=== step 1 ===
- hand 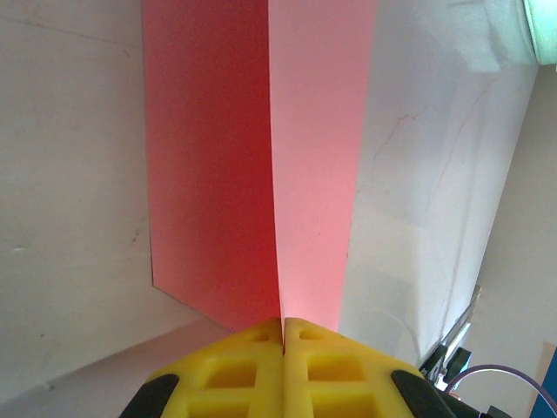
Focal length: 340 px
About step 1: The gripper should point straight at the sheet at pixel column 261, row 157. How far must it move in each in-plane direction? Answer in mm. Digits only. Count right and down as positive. (-5, -49)
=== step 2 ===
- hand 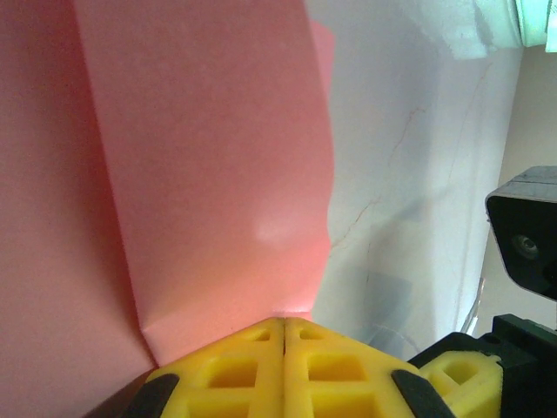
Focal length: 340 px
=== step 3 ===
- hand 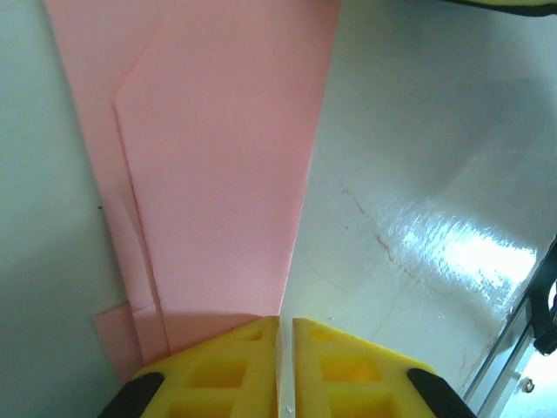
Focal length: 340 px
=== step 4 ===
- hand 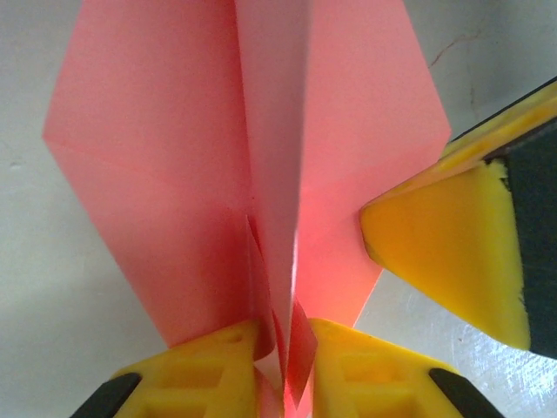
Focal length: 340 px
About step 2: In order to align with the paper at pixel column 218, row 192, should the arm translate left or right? left
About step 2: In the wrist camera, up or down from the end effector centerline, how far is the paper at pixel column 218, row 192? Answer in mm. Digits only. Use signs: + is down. -43
